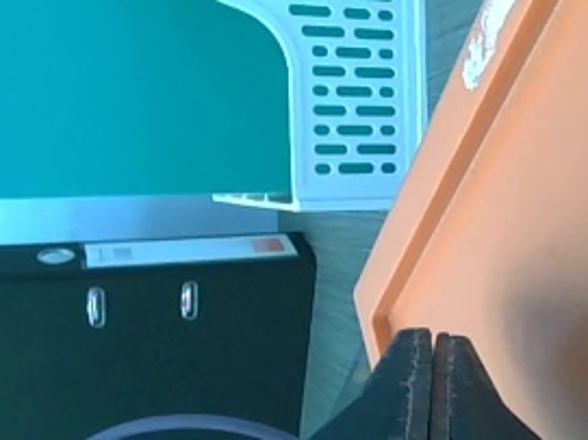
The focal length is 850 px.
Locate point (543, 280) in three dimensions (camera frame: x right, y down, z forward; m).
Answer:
(0.046, 0.011, 0.151)

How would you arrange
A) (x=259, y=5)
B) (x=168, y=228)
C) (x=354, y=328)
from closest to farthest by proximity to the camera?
(x=259, y=5) < (x=354, y=328) < (x=168, y=228)

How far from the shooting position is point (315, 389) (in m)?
0.824

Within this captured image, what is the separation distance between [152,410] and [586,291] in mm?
745

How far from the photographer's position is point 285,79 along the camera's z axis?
1.866 feet

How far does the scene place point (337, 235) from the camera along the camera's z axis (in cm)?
72.6

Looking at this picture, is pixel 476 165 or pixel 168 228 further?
pixel 168 228

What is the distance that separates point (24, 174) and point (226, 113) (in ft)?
0.419

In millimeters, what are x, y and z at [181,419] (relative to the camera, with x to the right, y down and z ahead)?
(-105, 193, 848)

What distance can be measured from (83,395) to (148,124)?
0.355 metres

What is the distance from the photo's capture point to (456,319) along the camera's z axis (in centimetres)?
18.6

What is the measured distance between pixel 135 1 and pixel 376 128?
167 millimetres

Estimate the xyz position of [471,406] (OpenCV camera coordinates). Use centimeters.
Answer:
(2.1, 2.3, 10.0)

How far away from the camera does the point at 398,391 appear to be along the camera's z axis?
0.107 metres

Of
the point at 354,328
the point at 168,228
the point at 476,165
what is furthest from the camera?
the point at 168,228

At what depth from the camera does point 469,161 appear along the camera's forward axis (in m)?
0.180

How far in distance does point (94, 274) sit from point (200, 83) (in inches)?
10.44

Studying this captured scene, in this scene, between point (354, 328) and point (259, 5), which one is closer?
point (259, 5)

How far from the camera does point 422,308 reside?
0.667ft

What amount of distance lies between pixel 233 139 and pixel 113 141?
0.240 ft

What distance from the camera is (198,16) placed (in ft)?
1.823

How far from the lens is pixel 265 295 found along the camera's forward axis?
797mm
